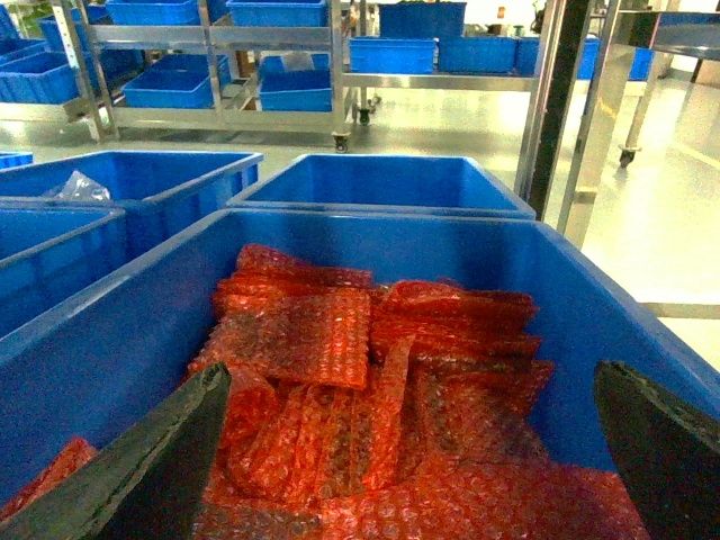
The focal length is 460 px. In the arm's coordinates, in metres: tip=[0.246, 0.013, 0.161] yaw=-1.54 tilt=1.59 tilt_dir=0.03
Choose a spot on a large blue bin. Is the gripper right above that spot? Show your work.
Large blue bin: at (83, 370)
Where the gripper would land: below the picture
Gap right in the picture ≈ -0.174 m
Gap up in the picture ≈ 0.123 m
Picture right, in the arm's axes = (cos(yaw), sin(yaw)) = (cos(-1.54), sin(-1.54)) = (0.031, -1.000)
Picture up, in the arm's axes = (-sin(yaw), cos(yaw)) = (1.000, 0.031)
Move = gap right * picture right + gap up * picture up = -0.174 * (0.031, -1.000) + 0.123 * (1.000, 0.031) = (0.118, 0.178) m
Goal = tip + move = (0.246, 0.013) + (0.118, 0.178) = (0.364, 0.191) m
Distance to move = sqrt(0.118^2 + 0.178^2) = 0.214 m
Lined up (within 0.02 m)? 0.214 >= 0.02, so no
